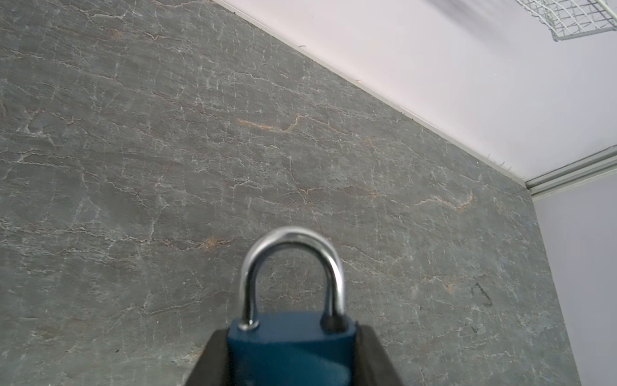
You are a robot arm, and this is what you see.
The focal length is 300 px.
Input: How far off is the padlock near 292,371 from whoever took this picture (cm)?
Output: 8.3
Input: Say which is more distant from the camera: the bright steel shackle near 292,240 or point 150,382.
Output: point 150,382
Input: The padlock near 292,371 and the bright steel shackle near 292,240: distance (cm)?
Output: 3.2
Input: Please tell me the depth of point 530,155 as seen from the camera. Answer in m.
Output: 0.731
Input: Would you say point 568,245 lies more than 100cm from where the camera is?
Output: No.
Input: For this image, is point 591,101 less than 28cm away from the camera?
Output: No.
